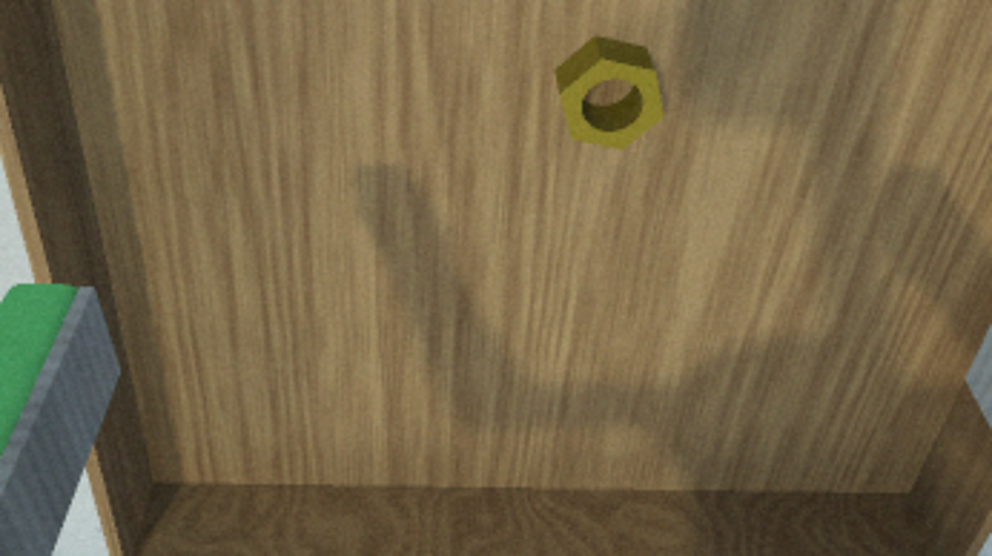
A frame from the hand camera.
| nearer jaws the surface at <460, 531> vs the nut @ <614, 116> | nut @ <614, 116> |
